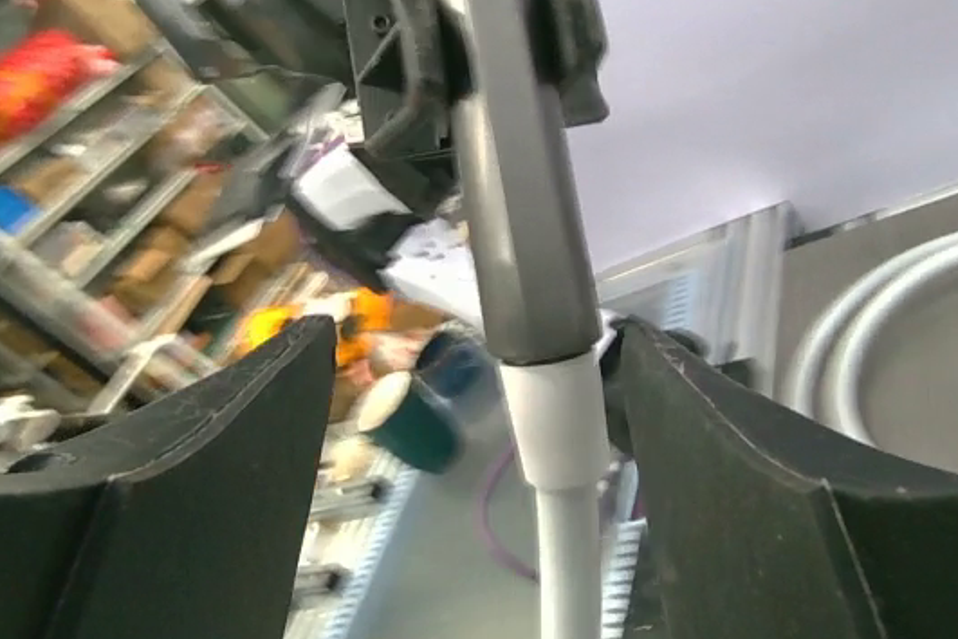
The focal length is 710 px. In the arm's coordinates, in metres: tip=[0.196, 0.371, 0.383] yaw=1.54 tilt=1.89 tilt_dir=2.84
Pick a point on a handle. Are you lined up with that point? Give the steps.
Handle: at (497, 89)
Spot straight below the gripper: (486, 345)
Gap right in the image: about 0.033 m
Gap up in the image: about 0.017 m
Image right, in the arm's axes = (cos(yaw), sin(yaw)) = (cos(1.54), sin(1.54)) = (0.031, 1.000)
Image up, in the arm's axes = (-sin(yaw), cos(yaw)) = (-1.000, 0.031)
Move = gap right * image right + gap up * image up = 0.033 * (0.031, 1.000) + 0.017 * (-1.000, 0.031) = (-0.016, 0.034) m
Target = tip + move = (0.196, 0.371) + (-0.016, 0.034) = (0.180, 0.405) m
Length of the move = sqrt((-0.016)^2 + 0.034^2) = 0.038 m
Lined up (within 0.02 m)? 0.038 >= 0.02, so no
